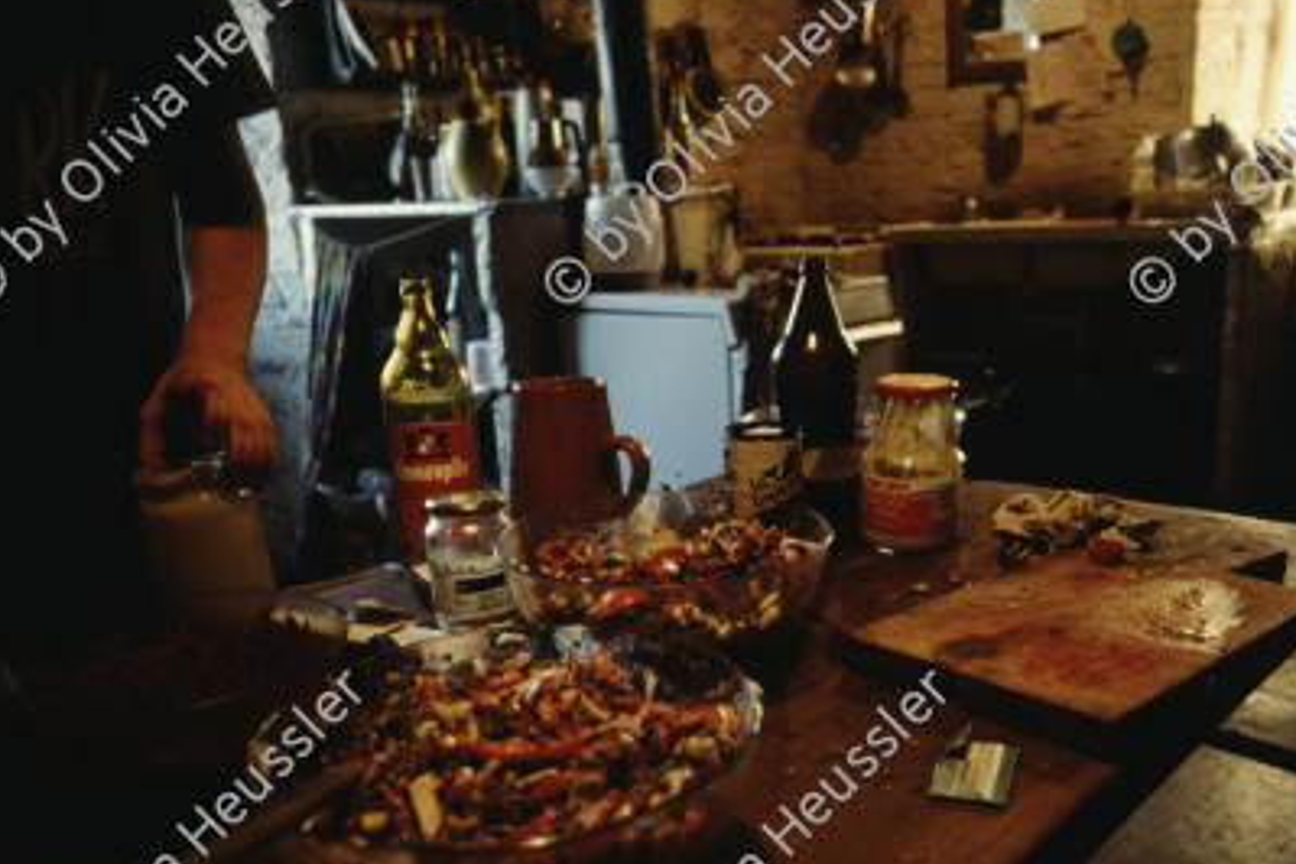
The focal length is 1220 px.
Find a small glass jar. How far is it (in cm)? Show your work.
Pixel: (914, 466)
Edge pixels: (907, 550), (917, 375)
Size in pixels = sqrt((917 - 907)**2 + (550 - 375)**2) = 175 px
Actual size ~ 15.7 cm
Depth = focal length * actual size / size in pixels = 1220 * 15.7 / 175 = 109.5 cm
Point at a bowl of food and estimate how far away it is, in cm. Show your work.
Pixel: (527, 777)
Edge pixels: (280, 849), (761, 706)
Size in pixels = sqrt((761 - 280)**2 + (849 - 706)**2) = 502 px
Actual size ~ 26.3 cm
Depth = focal length * actual size / size in pixels = 1220 * 26.3 / 502 = 63.9 cm
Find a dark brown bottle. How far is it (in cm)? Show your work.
Pixel: (820, 394)
Edge pixels: (807, 261), (842, 534)
Size in pixels = sqrt((842 - 807)**2 + (534 - 261)**2) = 275 px
Actual size ~ 26.7 cm
Depth = focal length * actual size / size in pixels = 1220 * 26.7 / 275 = 118.5 cm
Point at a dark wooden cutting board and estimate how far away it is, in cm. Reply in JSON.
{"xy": [1086, 635], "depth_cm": 88.1}
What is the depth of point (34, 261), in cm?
103.4
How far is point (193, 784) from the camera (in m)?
0.676
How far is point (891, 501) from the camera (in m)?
1.099
